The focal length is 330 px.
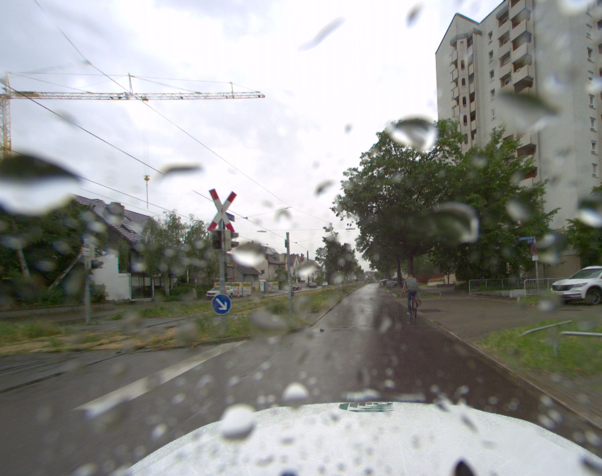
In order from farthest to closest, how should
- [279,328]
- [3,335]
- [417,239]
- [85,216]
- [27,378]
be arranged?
[85,216] → [417,239] → [3,335] → [279,328] → [27,378]

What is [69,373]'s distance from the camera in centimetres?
669

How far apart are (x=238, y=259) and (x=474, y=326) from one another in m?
7.21

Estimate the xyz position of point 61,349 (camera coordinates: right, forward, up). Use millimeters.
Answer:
(-5895, 9341, -2835)

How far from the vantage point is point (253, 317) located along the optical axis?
11.2m

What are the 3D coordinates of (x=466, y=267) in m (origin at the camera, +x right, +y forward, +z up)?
(15.01, 27.39, -2.54)

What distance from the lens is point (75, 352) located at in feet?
30.4

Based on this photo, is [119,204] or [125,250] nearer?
[125,250]

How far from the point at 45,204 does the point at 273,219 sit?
2226cm

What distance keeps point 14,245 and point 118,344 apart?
1952 cm

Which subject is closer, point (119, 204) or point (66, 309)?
point (66, 309)

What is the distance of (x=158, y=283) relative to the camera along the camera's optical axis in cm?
4347

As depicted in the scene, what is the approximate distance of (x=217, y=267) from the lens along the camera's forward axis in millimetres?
49116

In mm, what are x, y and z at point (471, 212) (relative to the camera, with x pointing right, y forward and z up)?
(12936, 23265, 2011)

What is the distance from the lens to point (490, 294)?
22.9 m

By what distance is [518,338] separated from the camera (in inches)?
231

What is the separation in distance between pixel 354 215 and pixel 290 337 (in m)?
18.9

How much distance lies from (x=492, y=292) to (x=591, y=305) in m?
11.1

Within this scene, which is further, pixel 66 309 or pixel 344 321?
pixel 66 309

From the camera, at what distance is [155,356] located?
936 cm

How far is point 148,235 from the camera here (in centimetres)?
3721

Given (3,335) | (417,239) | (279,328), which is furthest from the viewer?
(417,239)

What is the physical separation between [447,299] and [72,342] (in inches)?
755
